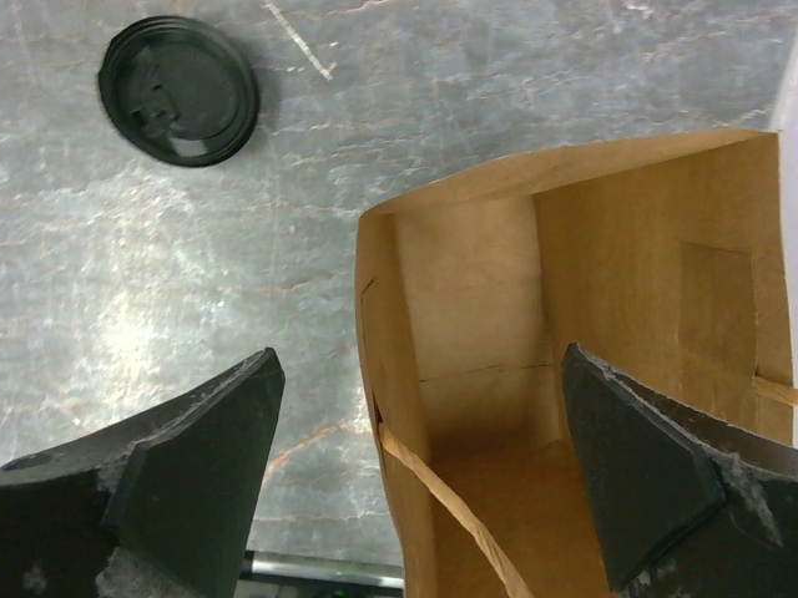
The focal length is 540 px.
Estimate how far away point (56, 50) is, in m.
0.355
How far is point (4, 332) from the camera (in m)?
0.377
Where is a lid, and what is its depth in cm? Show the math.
Position in the image: (177, 81)
Opposite edges: (130, 140), (228, 42)
Size in pixels = sqrt((228 - 130)^2 + (140 - 42)^2) = 139 px
Physical size: about 9.0 cm
Depth = focal length * physical size / size in pixels = 540 * 9.0 / 139 = 35.0 cm
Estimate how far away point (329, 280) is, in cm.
40.3
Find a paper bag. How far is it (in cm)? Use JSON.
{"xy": [533, 273], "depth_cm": 41.8}
